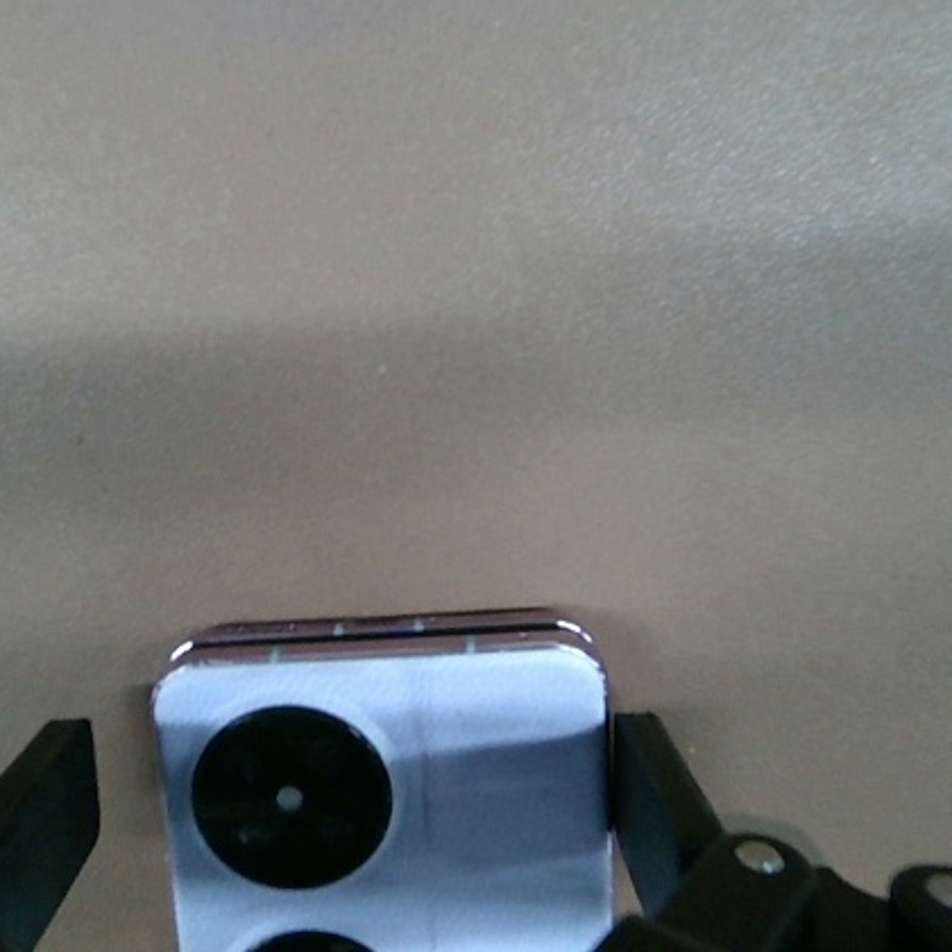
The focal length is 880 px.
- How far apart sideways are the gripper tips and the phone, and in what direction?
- Just about 0.6 cm to the right.
